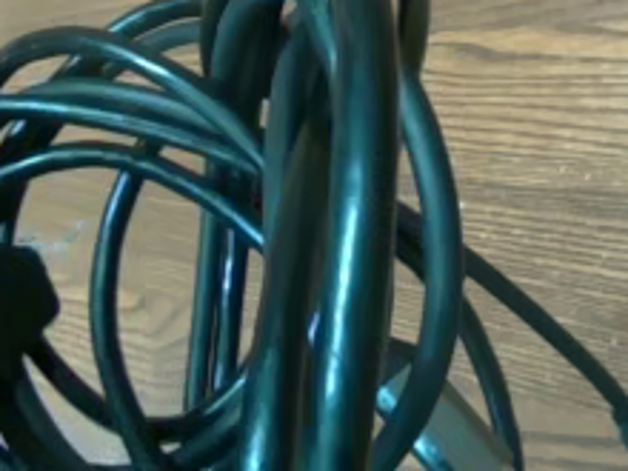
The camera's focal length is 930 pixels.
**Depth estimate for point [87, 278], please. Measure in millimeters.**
658 millimeters.

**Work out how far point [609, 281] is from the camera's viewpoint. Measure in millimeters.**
I'd say 378 millimeters.

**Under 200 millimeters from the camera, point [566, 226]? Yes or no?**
no

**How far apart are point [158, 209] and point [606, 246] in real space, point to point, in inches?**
That's roughly 12.5 inches.

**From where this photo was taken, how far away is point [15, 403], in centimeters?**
About 17.0 centimeters from the camera.

